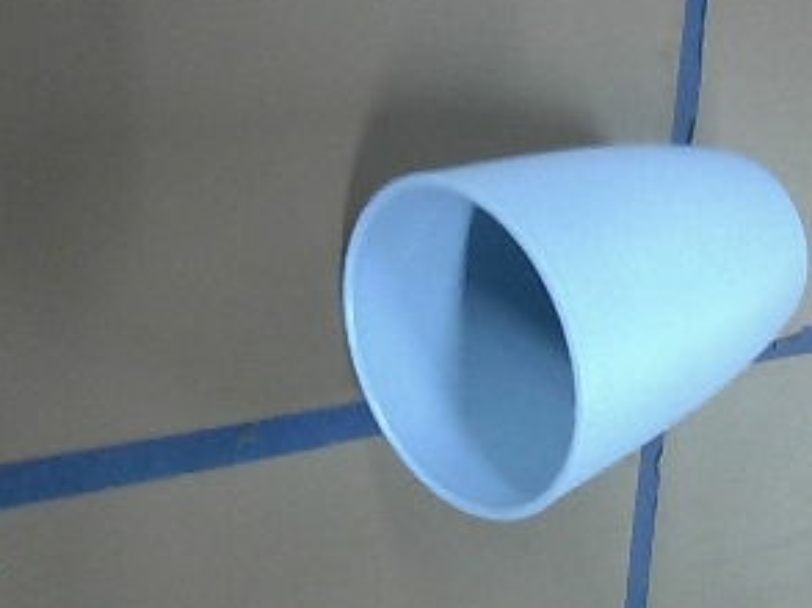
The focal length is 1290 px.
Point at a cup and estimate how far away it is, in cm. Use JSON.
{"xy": [584, 341], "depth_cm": 26.0}
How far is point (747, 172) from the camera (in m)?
0.325
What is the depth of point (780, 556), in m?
0.468
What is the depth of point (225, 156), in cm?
28.2
